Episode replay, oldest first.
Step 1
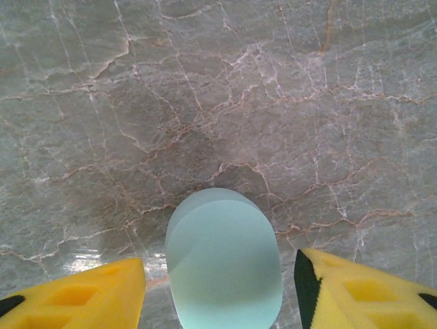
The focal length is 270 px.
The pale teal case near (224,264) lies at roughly 3.7 in from the camera.
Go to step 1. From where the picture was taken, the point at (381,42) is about 4.5 in away.
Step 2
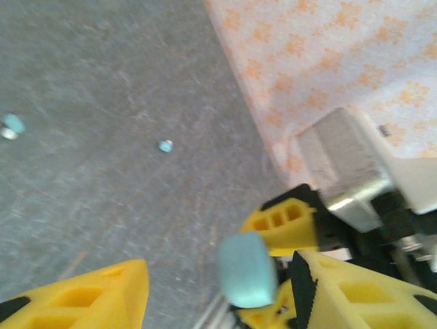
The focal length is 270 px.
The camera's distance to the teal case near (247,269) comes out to 5.5 in.
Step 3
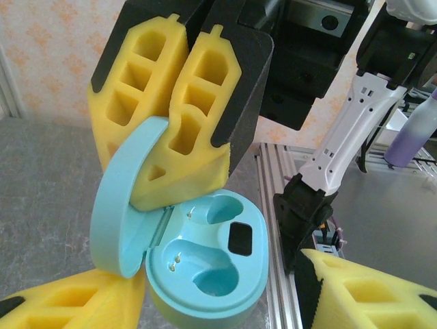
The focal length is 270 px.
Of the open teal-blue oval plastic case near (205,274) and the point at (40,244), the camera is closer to the open teal-blue oval plastic case near (205,274).
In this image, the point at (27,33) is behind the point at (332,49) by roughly 21.3 in.
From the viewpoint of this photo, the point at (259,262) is 3.4 in away.
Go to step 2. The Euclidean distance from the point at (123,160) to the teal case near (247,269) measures 11.9 in.
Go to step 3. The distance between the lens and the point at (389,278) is 2.7 in.
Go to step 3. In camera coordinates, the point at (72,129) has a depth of 28.9 in.
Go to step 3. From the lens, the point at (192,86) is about 3.5 in away.
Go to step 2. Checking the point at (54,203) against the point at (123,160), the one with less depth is the point at (54,203).
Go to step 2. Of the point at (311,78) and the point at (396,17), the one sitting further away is the point at (311,78).
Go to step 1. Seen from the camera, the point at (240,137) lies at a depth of 4.4 in.
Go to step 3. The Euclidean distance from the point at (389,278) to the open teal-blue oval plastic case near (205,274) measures 2.0 in.
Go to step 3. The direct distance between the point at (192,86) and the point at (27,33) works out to 30.5 in.
